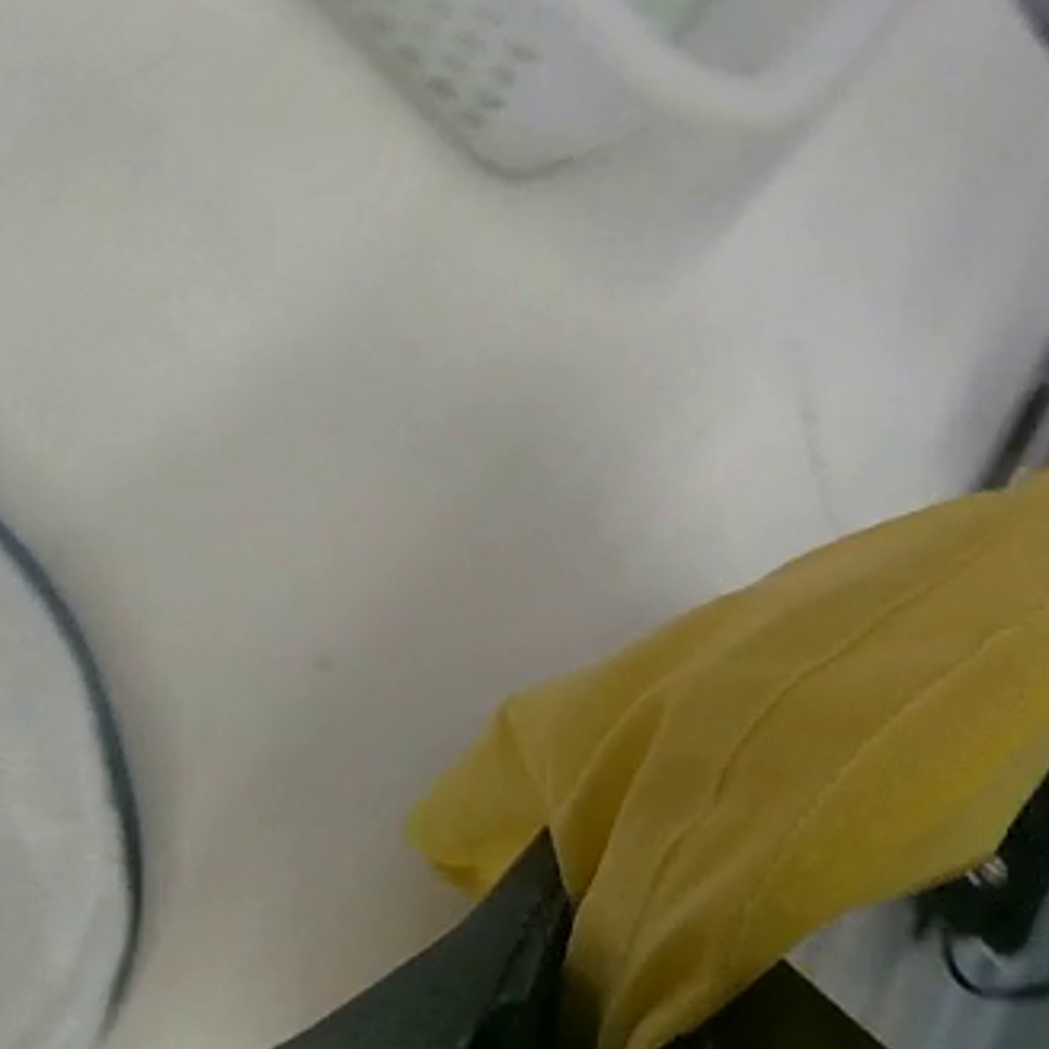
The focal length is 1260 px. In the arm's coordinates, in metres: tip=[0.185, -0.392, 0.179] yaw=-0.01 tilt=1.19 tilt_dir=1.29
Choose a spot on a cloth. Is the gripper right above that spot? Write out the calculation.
Cloth: at (807, 753)
Going straight down, the gripper lands at: (620, 854)
Gap right in the picture ≈ -0.012 m (measured parallel to the ground, though from here the point appears right of the landing spot)
Gap up in the picture ≈ 0.003 m
Picture right, in the arm's axes = (cos(yaw), sin(yaw)) = (cos(-0.01), sin(-0.01)) = (1.000, -0.010)
Picture up, in the arm's axes = (-sin(yaw), cos(yaw)) = (0.010, 1.000)
Move = gap right · picture right + gap up · picture up = -0.012 · (1.000, -0.010) + 0.003 · (0.010, 1.000) = (-0.012, 0.003) m
Target = tip + move = (0.185, -0.392) + (-0.012, 0.003) = (0.173, -0.389) m
Length of the move = √((-0.012)² + 0.003²) = 0.012 m
Lined up (within 0.02 m)? 0.012 < 0.02, so yes
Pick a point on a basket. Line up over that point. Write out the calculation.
Basket: at (494, 27)
Going straight down, the gripper lands at: (620, 854)
Gap right in the picture ≈ 0.020 m (measured parallel to the ground, though from here the point appears left of the landing spot)
Gap up in the picture ≈ 0.198 m
Picture right, in the arm's axes = (cos(yaw), sin(yaw)) = (cos(-0.01), sin(-0.01)) = (1.000, -0.010)
Picture up, in the arm's axes = (-sin(yaw), cos(yaw)) = (0.010, 1.000)
Move = gap right · picture right + gap up · picture up = 0.020 · (1.000, -0.010) + 0.198 · (0.010, 1.000) = (0.022, 0.198) m
Target = tip + move = (0.185, -0.392) + (0.022, 0.198) = (0.207, -0.194) m
Length of the move = √(0.022² + 0.198²) = 0.199 m
Lined up before the move (within 0.02 m)? 0.199 ≥ 0.02, so no
